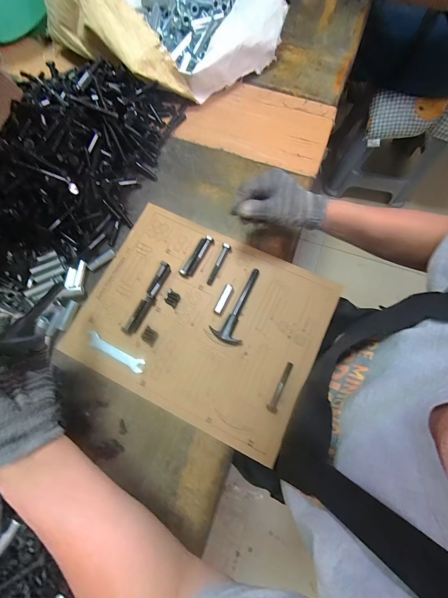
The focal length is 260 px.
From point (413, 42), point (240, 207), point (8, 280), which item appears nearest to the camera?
point (240, 207)

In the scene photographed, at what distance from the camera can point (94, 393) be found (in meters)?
0.396

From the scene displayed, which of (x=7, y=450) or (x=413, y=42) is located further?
(x=413, y=42)

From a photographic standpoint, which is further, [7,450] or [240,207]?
[240,207]

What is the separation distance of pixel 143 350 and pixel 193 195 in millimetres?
287

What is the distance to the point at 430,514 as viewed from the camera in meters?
0.150

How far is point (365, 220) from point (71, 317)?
0.467m

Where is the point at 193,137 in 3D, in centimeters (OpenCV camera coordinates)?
(-5.7, -30.6, 49.4)

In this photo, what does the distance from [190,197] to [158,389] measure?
1.098 ft

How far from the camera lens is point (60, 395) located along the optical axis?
1.280 ft

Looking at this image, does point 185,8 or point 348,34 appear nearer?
point 185,8

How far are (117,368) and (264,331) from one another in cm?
23.7

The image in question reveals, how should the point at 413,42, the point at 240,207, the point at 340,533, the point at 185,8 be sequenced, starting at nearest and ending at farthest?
the point at 340,533
the point at 240,207
the point at 185,8
the point at 413,42

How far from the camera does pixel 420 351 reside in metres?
0.222

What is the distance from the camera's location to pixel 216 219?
473 millimetres

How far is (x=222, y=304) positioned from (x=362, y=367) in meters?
0.222

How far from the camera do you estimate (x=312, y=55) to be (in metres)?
0.527

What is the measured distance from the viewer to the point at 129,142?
1.460ft

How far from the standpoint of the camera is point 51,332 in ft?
1.346

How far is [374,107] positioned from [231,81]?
596 mm

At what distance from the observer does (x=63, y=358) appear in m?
0.406

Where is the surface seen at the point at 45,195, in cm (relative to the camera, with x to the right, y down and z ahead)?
(-28.0, -16.3, 40.9)

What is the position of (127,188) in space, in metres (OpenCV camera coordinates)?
(-0.174, -0.198, 0.469)
